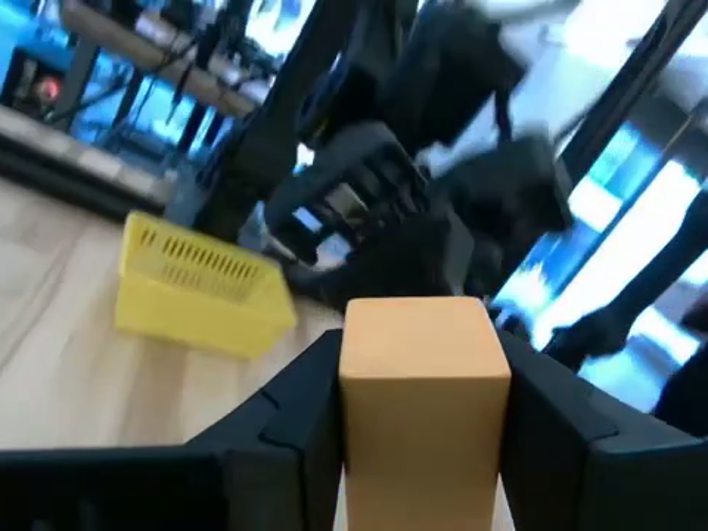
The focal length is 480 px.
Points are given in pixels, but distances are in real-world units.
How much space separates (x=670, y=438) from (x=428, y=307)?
2.01 inches

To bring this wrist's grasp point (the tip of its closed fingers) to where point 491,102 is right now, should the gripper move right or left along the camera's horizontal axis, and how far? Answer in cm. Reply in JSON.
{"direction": "right", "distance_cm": 5.9}

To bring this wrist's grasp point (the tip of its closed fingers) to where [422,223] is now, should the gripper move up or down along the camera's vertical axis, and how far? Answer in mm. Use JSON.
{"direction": "up", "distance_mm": 35}

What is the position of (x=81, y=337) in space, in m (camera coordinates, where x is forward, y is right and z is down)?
(0.359, -0.203, 0.054)

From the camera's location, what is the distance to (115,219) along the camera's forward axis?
0.52 meters

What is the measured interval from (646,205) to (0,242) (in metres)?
3.86

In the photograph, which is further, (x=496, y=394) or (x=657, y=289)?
(x=657, y=289)

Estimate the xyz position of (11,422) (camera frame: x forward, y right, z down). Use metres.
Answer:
(0.275, -0.197, 0.090)

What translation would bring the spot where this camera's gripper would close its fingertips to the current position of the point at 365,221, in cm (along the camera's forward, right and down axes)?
(7.2, -0.8, -3.7)

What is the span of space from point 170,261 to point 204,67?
1.48 meters

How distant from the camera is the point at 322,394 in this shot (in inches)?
2.95

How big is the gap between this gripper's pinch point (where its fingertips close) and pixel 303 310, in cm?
48.9

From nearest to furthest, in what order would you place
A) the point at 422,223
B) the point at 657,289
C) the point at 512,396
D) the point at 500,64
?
the point at 512,396 → the point at 422,223 → the point at 500,64 → the point at 657,289

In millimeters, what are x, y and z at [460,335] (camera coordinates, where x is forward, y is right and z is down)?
(92, 21, 14)

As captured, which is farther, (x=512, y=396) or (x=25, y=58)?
(x=25, y=58)

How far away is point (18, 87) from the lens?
6.957 feet

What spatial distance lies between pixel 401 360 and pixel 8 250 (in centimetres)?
42.9

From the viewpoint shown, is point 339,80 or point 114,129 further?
point 114,129

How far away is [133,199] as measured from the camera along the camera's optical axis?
56.4 cm

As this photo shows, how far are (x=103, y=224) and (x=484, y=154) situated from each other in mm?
432

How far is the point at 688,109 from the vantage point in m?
3.20

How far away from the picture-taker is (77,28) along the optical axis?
1516 mm

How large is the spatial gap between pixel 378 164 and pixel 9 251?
0.37 m

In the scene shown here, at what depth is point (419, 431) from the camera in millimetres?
85

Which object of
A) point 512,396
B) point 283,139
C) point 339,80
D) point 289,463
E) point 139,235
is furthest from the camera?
point 283,139

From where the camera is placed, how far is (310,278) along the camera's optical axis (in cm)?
61.2

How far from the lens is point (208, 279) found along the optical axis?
0.50m
